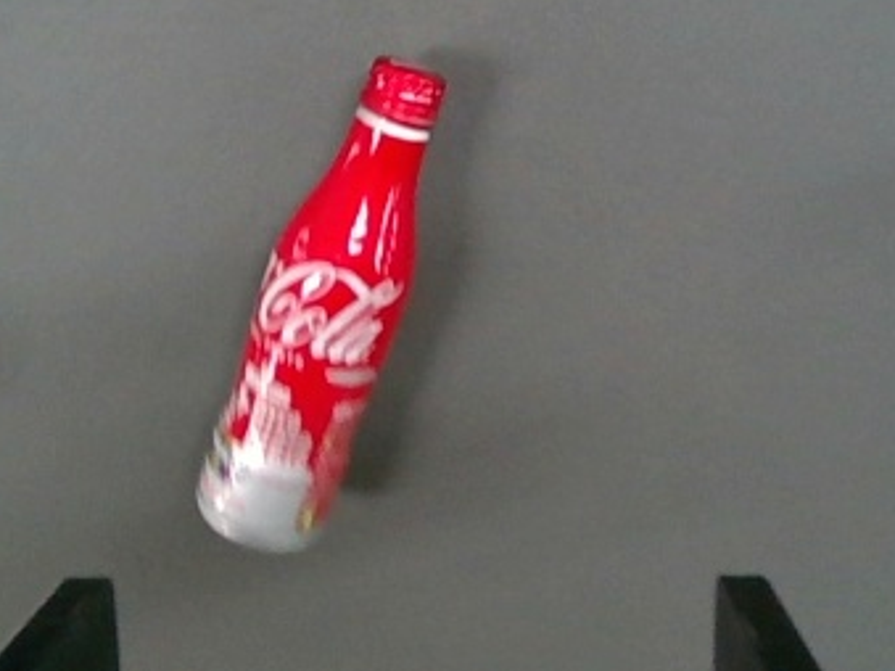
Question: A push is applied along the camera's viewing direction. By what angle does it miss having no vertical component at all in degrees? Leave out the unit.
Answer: 69

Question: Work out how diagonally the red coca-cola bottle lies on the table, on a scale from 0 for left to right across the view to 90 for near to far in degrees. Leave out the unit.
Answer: 71

